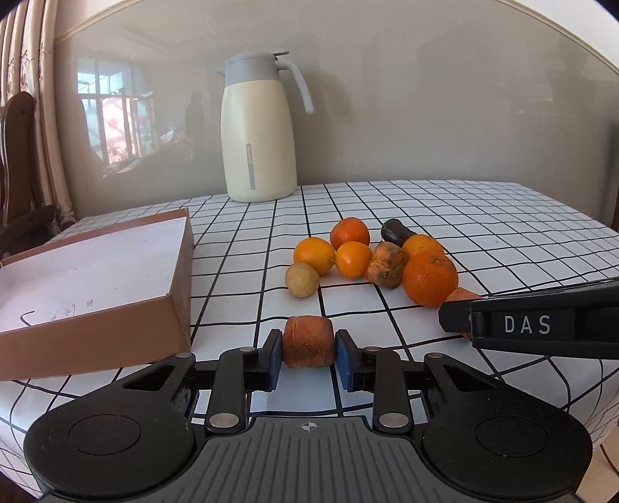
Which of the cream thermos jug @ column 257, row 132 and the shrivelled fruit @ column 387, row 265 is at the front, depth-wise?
the shrivelled fruit
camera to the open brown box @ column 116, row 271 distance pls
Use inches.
around 11.0 in
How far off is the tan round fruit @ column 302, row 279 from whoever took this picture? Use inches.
around 8.5 in
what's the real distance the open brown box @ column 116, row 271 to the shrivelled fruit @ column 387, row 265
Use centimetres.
around 28.8 cm
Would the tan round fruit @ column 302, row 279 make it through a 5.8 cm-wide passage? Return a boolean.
true
